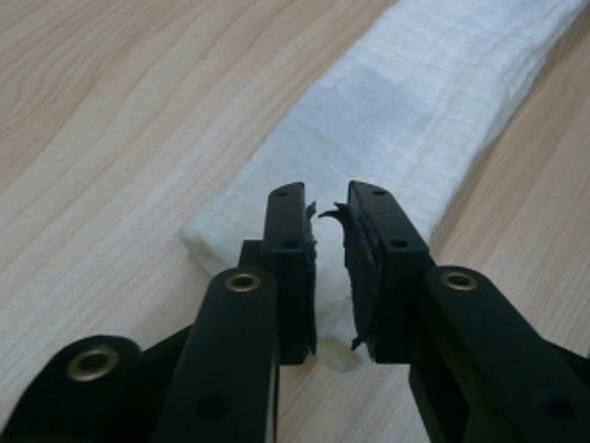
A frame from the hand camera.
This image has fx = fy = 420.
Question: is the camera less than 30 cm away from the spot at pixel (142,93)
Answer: Yes

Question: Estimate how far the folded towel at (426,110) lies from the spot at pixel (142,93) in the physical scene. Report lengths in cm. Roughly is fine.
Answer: The actual distance between the spot at pixel (142,93) and the folded towel at (426,110) is close to 12 cm.

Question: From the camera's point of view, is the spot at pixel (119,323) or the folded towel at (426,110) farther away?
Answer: Measured from the camera, the farther of the folded towel at (426,110) and the spot at pixel (119,323) is the folded towel at (426,110).

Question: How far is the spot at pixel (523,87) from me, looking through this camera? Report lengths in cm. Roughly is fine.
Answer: The spot at pixel (523,87) sits 20 cm from the camera.

